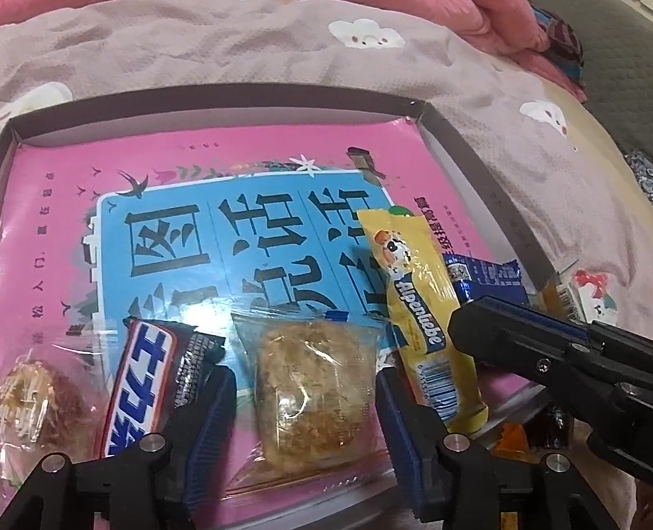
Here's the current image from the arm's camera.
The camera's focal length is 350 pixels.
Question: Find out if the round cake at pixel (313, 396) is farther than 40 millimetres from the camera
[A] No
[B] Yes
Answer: B

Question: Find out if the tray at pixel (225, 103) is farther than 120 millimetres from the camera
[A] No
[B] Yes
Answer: B

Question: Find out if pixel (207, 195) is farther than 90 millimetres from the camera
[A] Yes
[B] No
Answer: A

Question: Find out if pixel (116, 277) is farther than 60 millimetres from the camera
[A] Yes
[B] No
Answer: A

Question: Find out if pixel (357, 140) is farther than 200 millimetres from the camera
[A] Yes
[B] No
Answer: A

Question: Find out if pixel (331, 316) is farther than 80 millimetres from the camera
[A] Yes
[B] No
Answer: A

